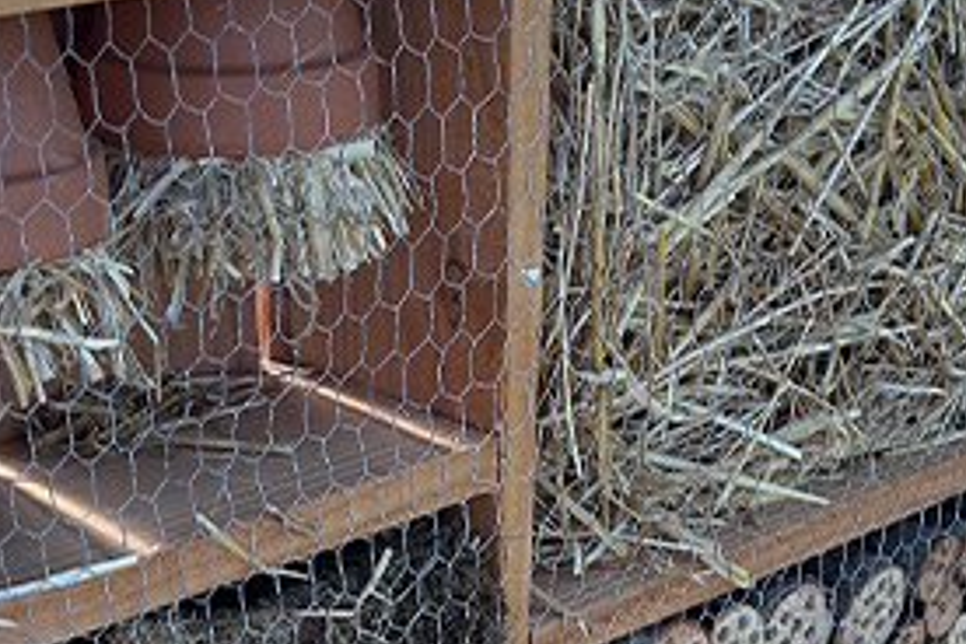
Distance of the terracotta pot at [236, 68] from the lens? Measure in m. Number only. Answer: 1.181
